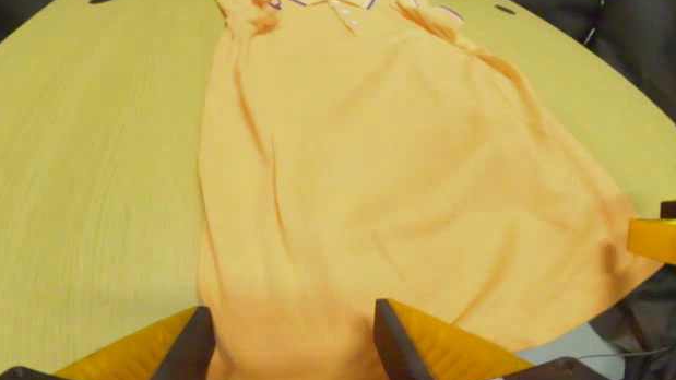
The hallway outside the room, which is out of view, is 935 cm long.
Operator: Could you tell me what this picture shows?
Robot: A yellow-orange collared shirt lies spread out on a rounded wooden table, with parts of black and yellow grippers visible at the edges.
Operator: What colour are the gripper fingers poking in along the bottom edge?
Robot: They are black and orange-yellow.
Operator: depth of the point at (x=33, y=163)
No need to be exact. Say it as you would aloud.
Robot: twenty centimetres
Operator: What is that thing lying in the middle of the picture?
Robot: A collared shirt
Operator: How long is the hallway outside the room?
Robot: The hallway is 935 cm long.
